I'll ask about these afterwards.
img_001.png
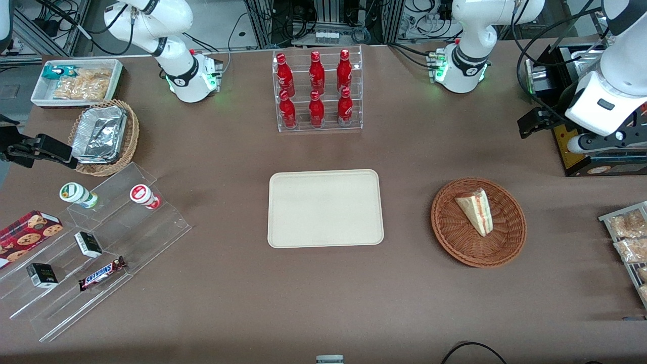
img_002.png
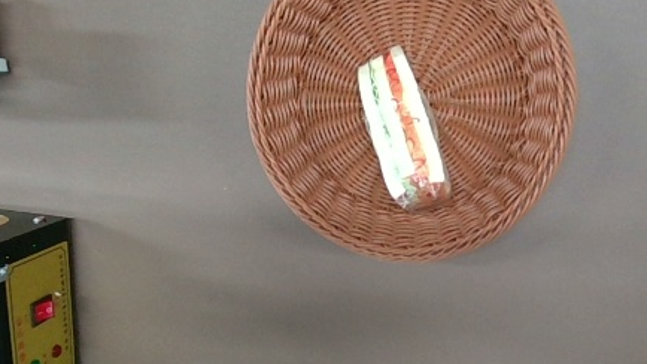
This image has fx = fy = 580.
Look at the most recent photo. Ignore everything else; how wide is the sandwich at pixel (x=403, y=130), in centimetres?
Approx. 5.3 cm
